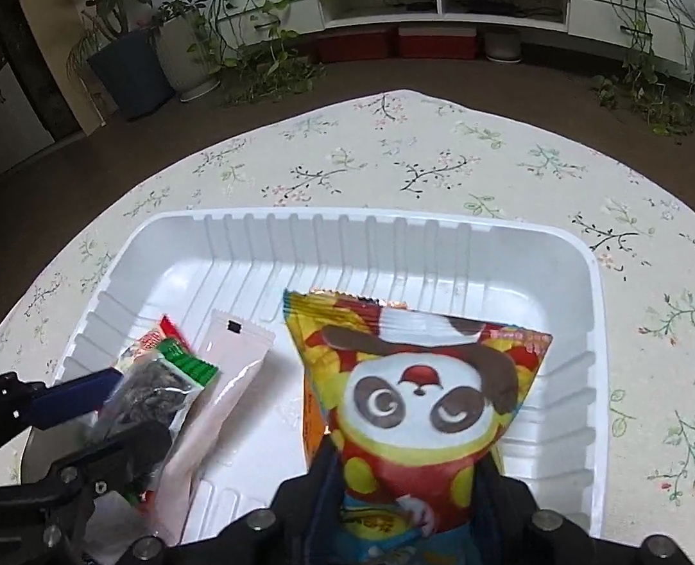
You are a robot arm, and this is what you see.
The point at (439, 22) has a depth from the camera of 1.365m.
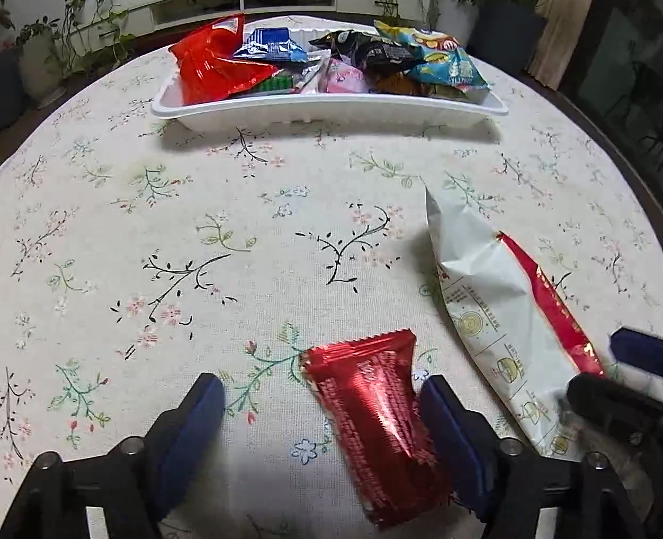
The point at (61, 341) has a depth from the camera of 0.115m.
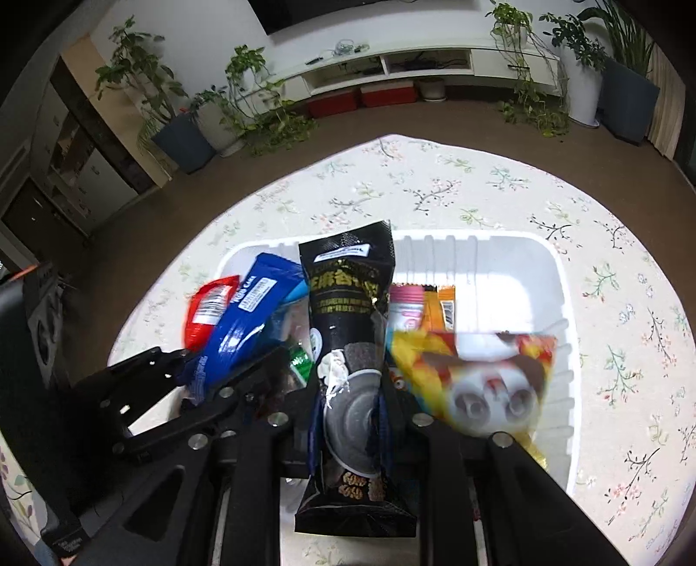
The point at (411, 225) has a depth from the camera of 0.206m.
